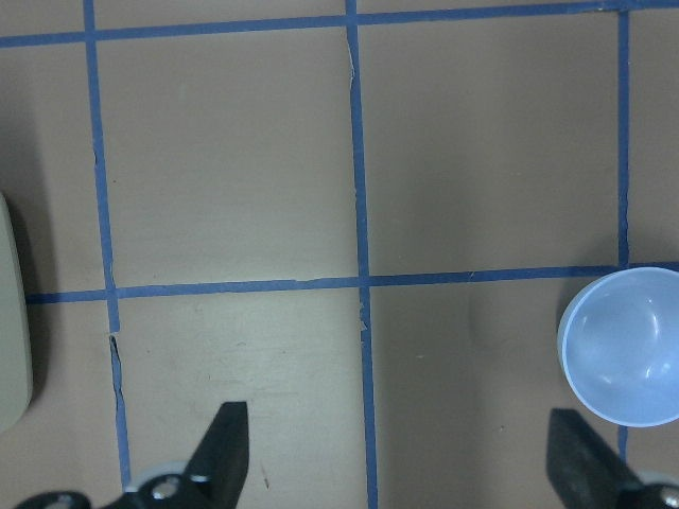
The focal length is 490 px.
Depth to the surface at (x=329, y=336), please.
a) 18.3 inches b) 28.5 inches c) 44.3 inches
a) 18.3 inches
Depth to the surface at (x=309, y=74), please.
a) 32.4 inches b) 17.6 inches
b) 17.6 inches
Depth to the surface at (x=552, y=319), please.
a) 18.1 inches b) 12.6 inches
a) 18.1 inches
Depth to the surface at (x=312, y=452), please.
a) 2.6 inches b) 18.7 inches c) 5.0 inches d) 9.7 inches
b) 18.7 inches
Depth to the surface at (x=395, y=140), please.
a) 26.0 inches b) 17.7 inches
b) 17.7 inches
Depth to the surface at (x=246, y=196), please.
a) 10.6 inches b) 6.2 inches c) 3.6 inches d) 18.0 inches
d) 18.0 inches
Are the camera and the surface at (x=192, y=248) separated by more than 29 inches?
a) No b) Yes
a) No
